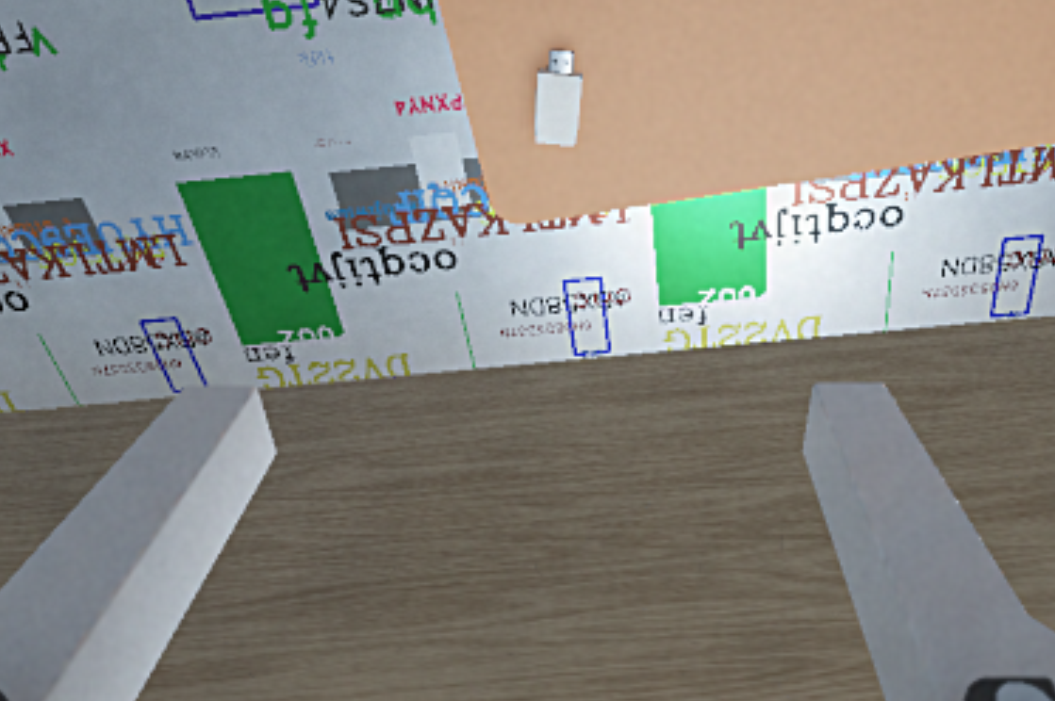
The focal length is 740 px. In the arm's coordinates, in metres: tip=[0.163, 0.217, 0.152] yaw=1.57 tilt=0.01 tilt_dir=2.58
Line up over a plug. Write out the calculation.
Plug: at (558, 100)
Spot straight below the gripper: (575, 107)
Gap right in the image ≈ -0.006 m
Gap up in the image ≈ 0.002 m
Image right, in the arm's axes = (cos(yaw), sin(yaw)) = (cos(1.57), sin(1.57)) = (0.001, 1.000)
Image up, in the arm's axes = (-sin(yaw), cos(yaw)) = (-1.000, 0.001)
Move = gap right × image right + gap up × image up = -0.006 × (0.001, 1.000) + 0.002 × (-1.000, 0.001) = (-0.002, -0.006) m
Target = tip + move = (0.163, 0.217) + (-0.002, -0.006) = (0.161, 0.211) m
Length of the move = √((-0.002)² + (-0.006)²) = 0.006 m
Already lined up (within 0.02 m)? 0.006 < 0.02, so yes
